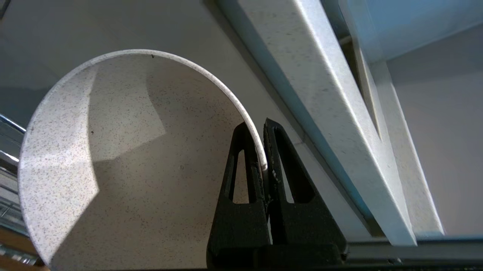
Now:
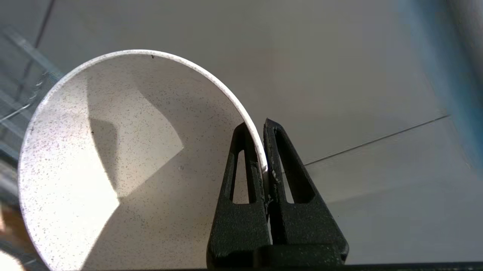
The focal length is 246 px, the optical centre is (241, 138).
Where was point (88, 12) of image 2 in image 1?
[38, 58]
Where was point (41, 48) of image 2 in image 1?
out of view
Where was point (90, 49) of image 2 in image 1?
[42, 81]
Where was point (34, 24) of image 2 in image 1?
out of view
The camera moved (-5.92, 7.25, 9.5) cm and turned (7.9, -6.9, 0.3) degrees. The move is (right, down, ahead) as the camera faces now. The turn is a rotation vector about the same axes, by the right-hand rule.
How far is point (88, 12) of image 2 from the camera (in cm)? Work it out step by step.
In image 1: (38, 58)
Lens distortion: small
Corrected for the turn = (38, 58) rotated by (-7.9, 6.9, -0.3) degrees = (89, 100)
Disparity in y = 100 - 12 = 88 px
Pixels from centre = 100 - 138 = -38 px
Depth = (focal length × move down - pixels from centre × move ahead) / disparity = (246 × 7.25 - (-38) × 9.5) / 88 = (1783.5 - (-361)) / 88 = 2144.5 / 88 = 24.4 cm
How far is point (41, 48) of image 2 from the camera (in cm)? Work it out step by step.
In image 1: out of view, so can't triangulate
Depth by eye ≈ 28.9 cm
